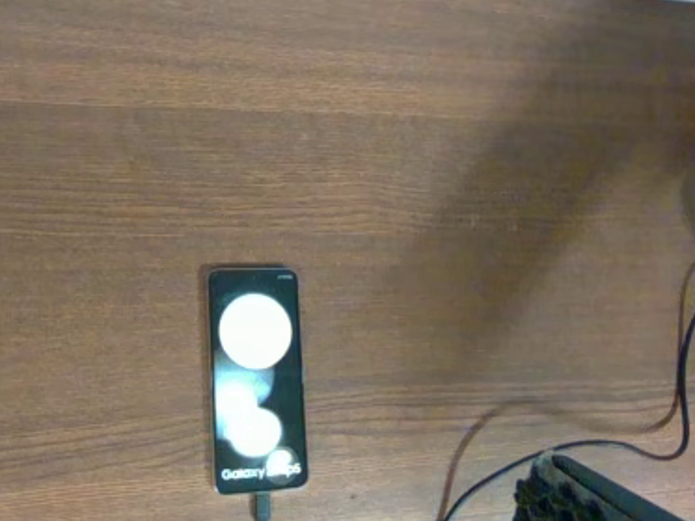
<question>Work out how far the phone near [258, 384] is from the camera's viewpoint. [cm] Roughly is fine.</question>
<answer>~45 centimetres</answer>
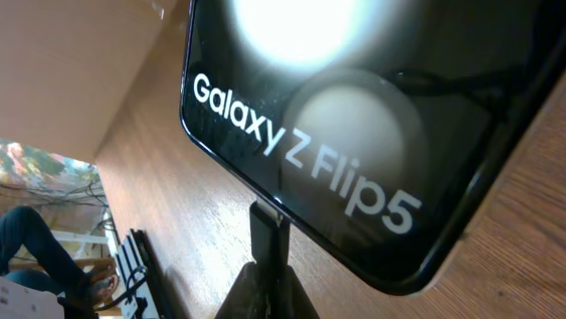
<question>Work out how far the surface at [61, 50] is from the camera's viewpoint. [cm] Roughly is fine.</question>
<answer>~65 centimetres</answer>
